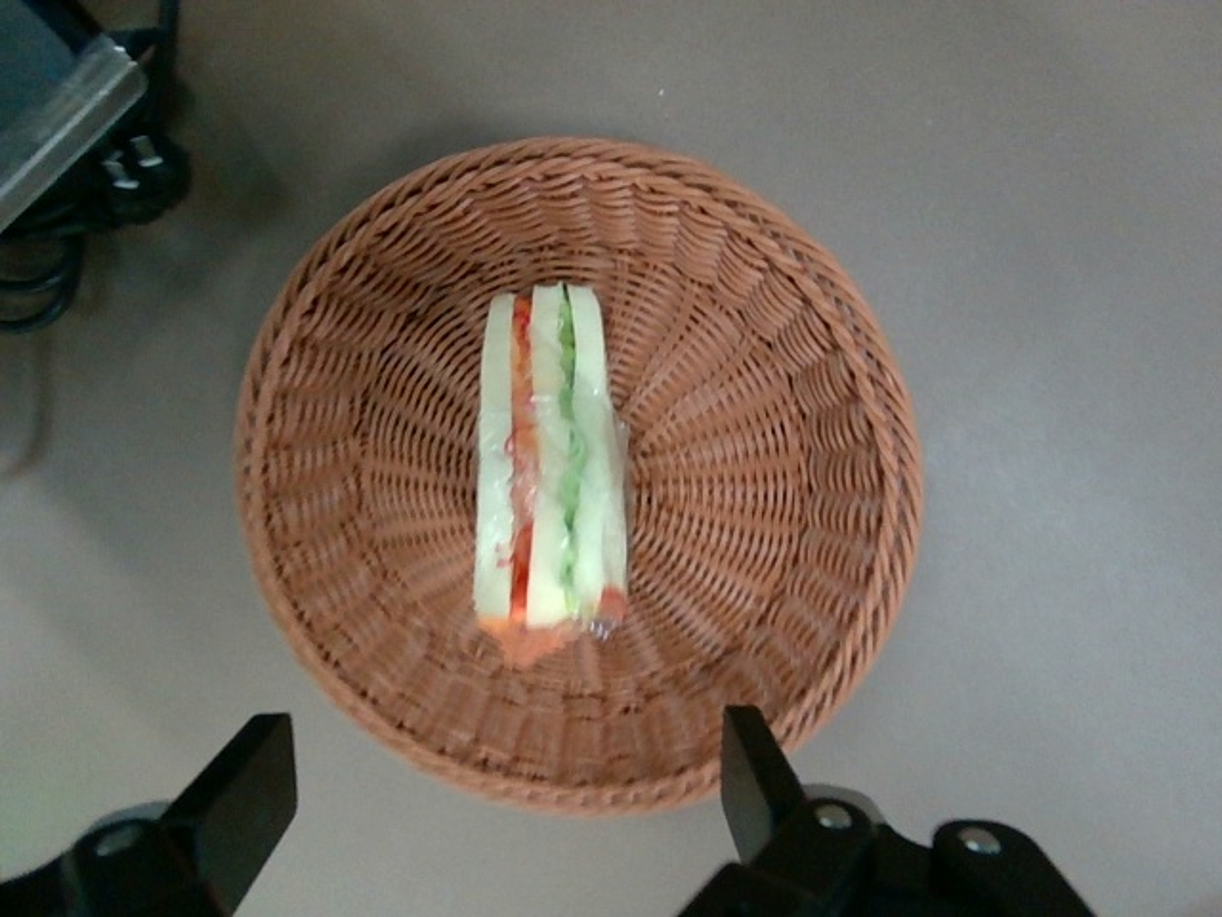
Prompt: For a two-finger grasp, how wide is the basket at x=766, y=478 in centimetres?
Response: 28.5 cm

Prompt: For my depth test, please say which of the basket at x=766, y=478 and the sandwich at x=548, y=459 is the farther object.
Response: the basket

